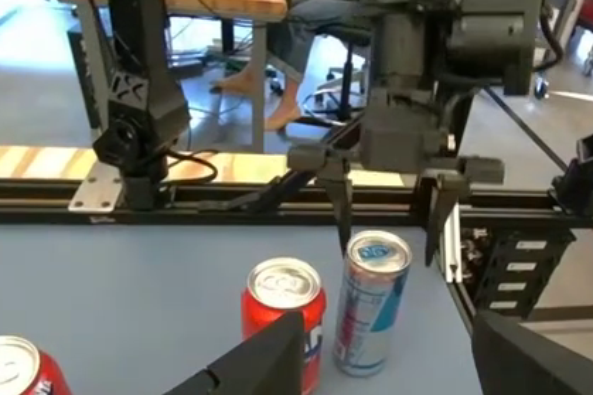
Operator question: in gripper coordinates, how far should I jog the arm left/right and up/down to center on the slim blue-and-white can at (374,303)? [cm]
right: 1.2 centimetres and down: 11.1 centimetres
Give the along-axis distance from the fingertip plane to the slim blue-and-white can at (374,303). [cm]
24.1 centimetres
